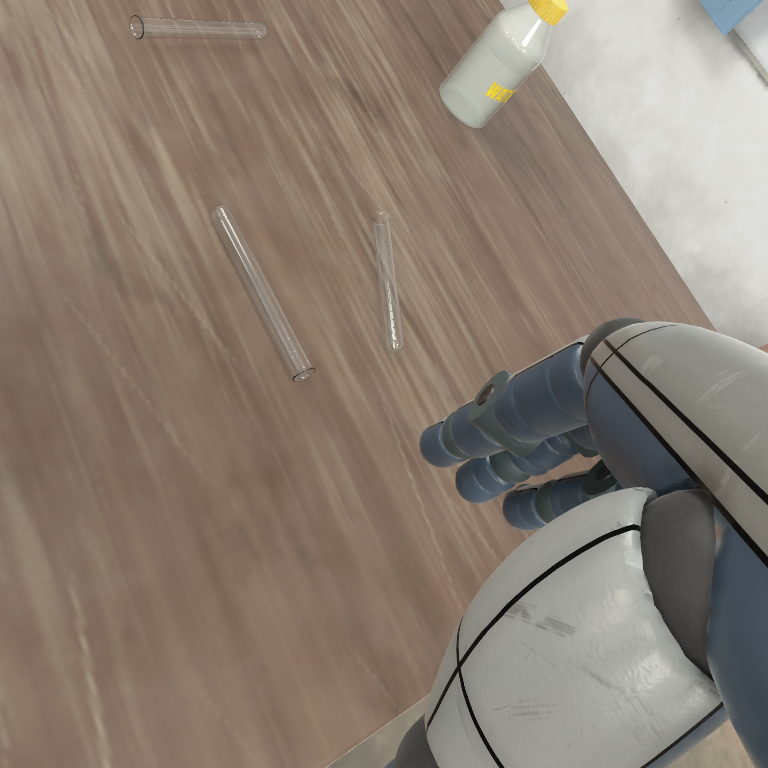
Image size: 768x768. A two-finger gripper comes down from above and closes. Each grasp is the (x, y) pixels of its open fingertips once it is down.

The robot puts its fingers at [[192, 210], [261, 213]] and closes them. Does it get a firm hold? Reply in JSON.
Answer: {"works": false, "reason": "off_balance"}

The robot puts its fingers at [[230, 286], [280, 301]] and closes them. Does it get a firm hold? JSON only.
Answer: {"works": true}

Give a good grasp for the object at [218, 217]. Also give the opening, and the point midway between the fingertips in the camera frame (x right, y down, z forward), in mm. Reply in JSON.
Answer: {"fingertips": [[224, 280], [273, 284]], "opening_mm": 41, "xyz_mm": [-99, -75, 505]}

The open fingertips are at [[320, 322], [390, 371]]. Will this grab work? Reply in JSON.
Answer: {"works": false, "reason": "misses"}

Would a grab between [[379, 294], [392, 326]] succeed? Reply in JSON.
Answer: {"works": false, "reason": "too_narrow"}

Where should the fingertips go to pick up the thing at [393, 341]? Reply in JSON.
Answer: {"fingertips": [[366, 276], [399, 288]]}

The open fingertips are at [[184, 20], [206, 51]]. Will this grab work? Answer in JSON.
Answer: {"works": true}

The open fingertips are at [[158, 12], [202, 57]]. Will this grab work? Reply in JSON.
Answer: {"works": true}

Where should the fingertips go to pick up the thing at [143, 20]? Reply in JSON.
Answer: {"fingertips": [[198, 16], [228, 54]]}

